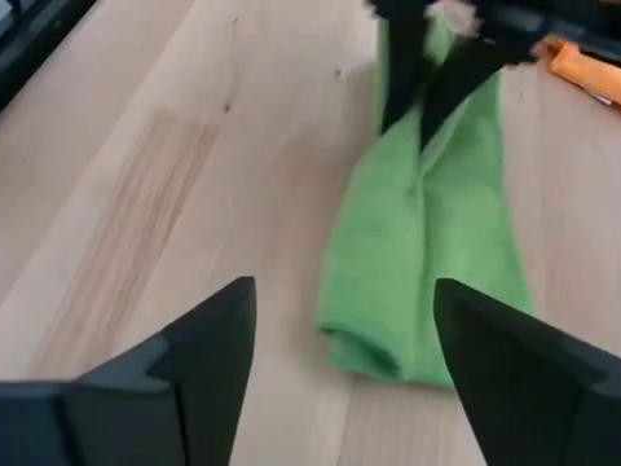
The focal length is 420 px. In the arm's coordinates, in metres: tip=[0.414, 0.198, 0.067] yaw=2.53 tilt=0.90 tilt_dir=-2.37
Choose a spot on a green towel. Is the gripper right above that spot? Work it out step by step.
Green towel: pixel (423, 225)
Going straight down, the gripper lands at: (283, 367)
Offset right in the image ≈ 0.065 m
Offset up in the image ≈ 0.069 m
Image right, in the arm's axes = (cos(yaw), sin(yaw)) = (cos(2.53), sin(2.53)) = (-0.819, 0.574)
Image up, in the arm's axes = (-sin(yaw), cos(yaw)) = (-0.574, -0.819)
Move = offset right × image right + offset up × image up = 0.065 × (-0.819, 0.574) + 0.069 × (-0.574, -0.819) = (-0.093, -0.019) m
Goal = tip + move = (0.414, 0.198) + (-0.093, -0.019) = (0.321, 0.179) m
Length of the move = √((-0.093)² + (-0.019)²) = 0.095 m
Lined up (within 0.02 m)? 0.095 ≥ 0.02, so no
